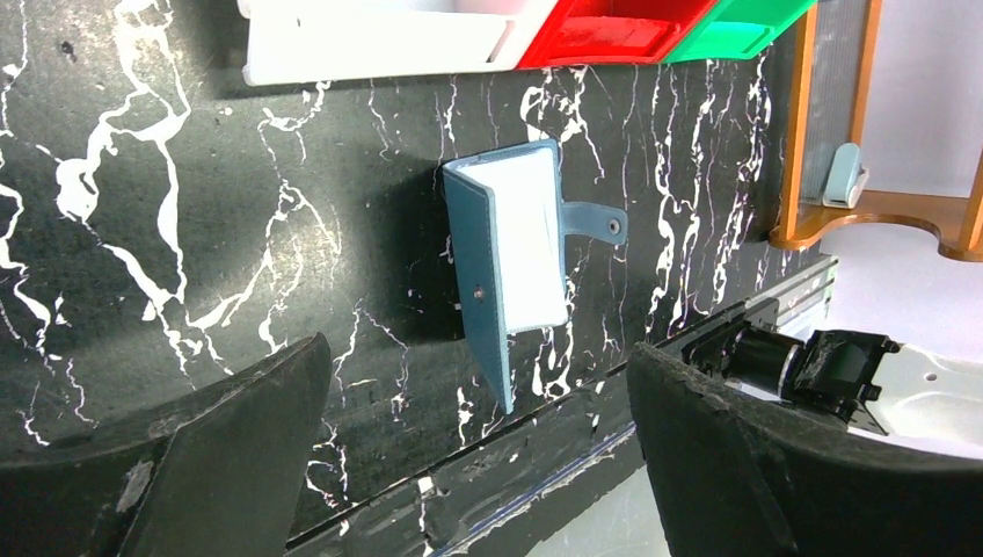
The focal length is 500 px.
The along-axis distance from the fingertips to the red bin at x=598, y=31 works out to 6.8 inches.
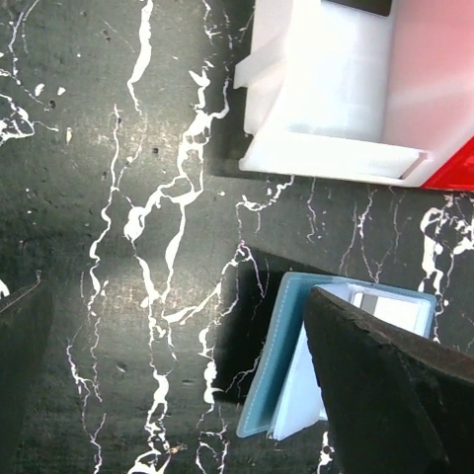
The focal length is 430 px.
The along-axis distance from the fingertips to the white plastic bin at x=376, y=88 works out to 7.0 inches.
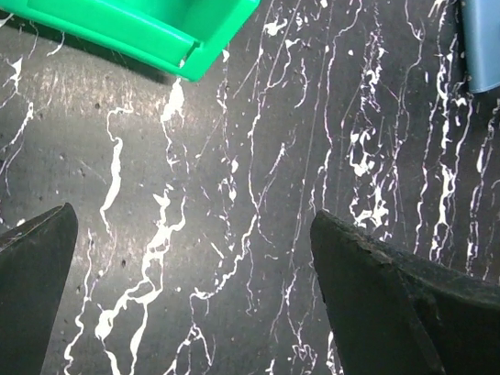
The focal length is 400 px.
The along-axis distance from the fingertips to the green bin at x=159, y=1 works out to 6.7 inches.
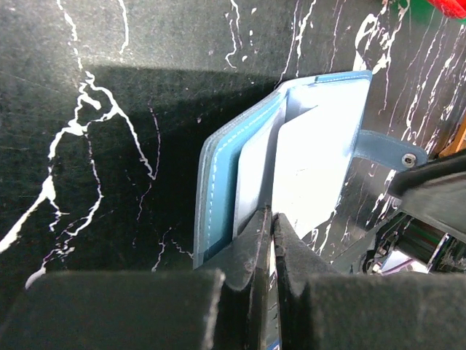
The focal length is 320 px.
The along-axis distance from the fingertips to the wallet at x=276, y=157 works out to 0.5 inches.
